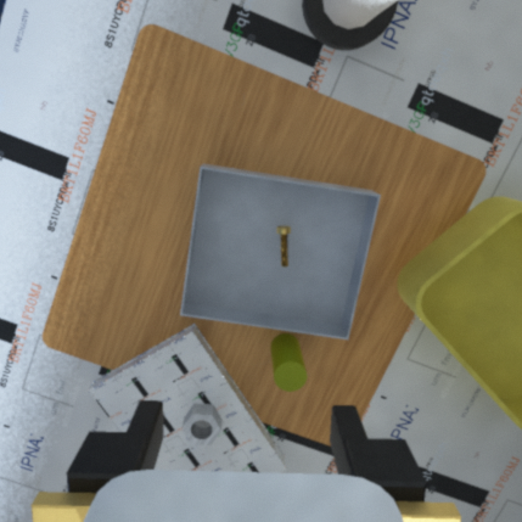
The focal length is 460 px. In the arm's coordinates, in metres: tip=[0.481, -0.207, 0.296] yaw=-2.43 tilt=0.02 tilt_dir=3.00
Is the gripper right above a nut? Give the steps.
Nut: pixel (200, 432)
Spot straight below the gripper: (246, 233)
Offset right in the picture ≈ -0.049 m
Offset up in the picture ≈ -0.230 m
Picture right, in the arm's axes = (cos(yaw), sin(yaw)) = (cos(-2.43), sin(-2.43)) = (-0.757, -0.653)
Picture up, in the arm's axes = (-sin(yaw), cos(yaw)) = (0.653, -0.757)
Move = offset right × picture right + offset up × picture up = -0.049 × (-0.757, -0.653) + (-0.230) × (0.653, -0.757) = (-0.113, 0.206) m
Target = tip + move = (0.481, -0.207) + (-0.113, 0.206) = (0.368, -0.001) m
Length of the move = √((-0.113)² + 0.206²) = 0.235 m
Lined up (within 0.02 m)? 0.235 ≥ 0.02, so no
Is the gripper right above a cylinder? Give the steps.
Cylinder: pixel (287, 363)
Spot straight below the gripper: (246, 233)
Offset right in the picture ≈ 0.044 m
Offset up in the picture ≈ -0.122 m
Picture right, in the arm's axes = (cos(yaw), sin(yaw)) = (cos(-2.43), sin(-2.43)) = (-0.757, -0.653)
Picture up, in the arm's axes = (-sin(yaw), cos(yaw)) = (0.653, -0.757)
Move = offset right × picture right + offset up × picture up = 0.044 × (-0.757, -0.653) + (-0.122) × (0.653, -0.757) = (-0.113, 0.064) m
Target = tip + move = (0.481, -0.207) + (-0.113, 0.064) = (0.368, -0.143) m
Length of the move = √((-0.113)² + 0.064²) = 0.130 m
Lined up (within 0.02 m)? 0.130 ≥ 0.02, so no
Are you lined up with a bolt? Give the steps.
Bolt: pixel (284, 243)
Spot straight below the gripper: (246, 233)
Offset right in the picture ≈ 0.041 m
Offset up in the picture ≈ -0.009 m
Picture right, in the arm's axes = (cos(yaw), sin(yaw)) = (cos(-2.43), sin(-2.43)) = (-0.757, -0.653)
Picture up, in the arm's axes = (-sin(yaw), cos(yaw)) = (0.653, -0.757)
Move = offset right × picture right + offset up × picture up = 0.041 × (-0.757, -0.653) + (-0.009) × (0.653, -0.757) = (-0.037, -0.020) m
Target = tip + move = (0.481, -0.207) + (-0.037, -0.020) = (0.444, -0.227) m
Length of the move = √((-0.037)² + (-0.020)²) = 0.042 m
Lined up (within 0.02 m)? 0.042 ≥ 0.02, so no
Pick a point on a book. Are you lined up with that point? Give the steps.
Book: pixel (180, 387)
Spot straight below the gripper: (246, 233)
Offset right in the picture ≈ -0.072 m
Offset up in the picture ≈ -0.178 m
Picture right, in the arm's axes = (cos(yaw), sin(yaw)) = (cos(-2.43), sin(-2.43)) = (-0.757, -0.653)
Picture up, in the arm's axes = (-sin(yaw), cos(yaw)) = (0.653, -0.757)
Move = offset right × picture right + offset up × picture up = -0.072 × (-0.757, -0.653) + (-0.178) × (0.653, -0.757) = (-0.062, 0.182) m
Target = tip + move = (0.481, -0.207) + (-0.062, 0.182) = (0.419, -0.025) m
Length of the move = √((-0.062)² + 0.182²) = 0.192 m
Lined up (within 0.02 m)? 0.192 ≥ 0.02, so no
